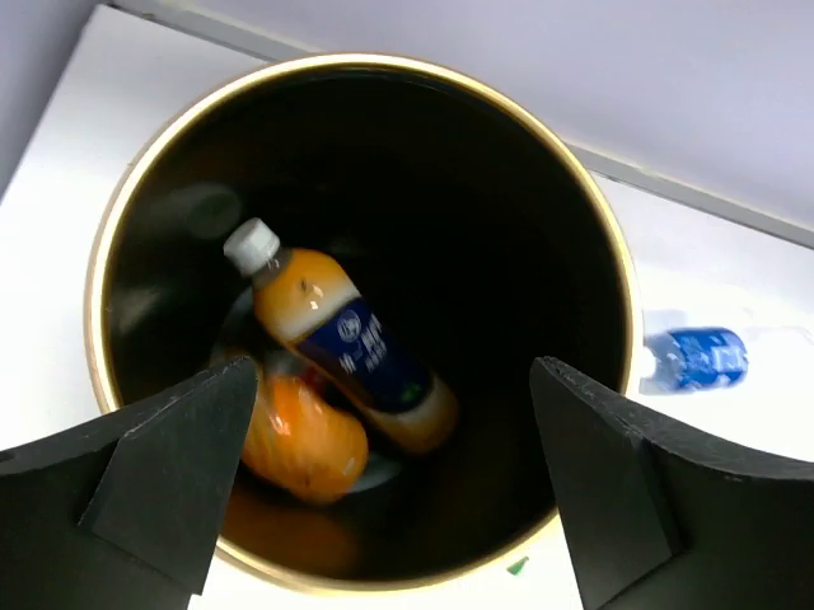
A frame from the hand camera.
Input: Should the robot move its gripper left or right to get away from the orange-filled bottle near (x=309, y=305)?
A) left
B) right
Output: B
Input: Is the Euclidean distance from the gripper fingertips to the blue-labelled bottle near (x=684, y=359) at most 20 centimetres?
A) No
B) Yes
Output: A
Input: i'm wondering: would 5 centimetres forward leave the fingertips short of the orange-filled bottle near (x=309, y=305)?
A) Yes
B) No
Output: A
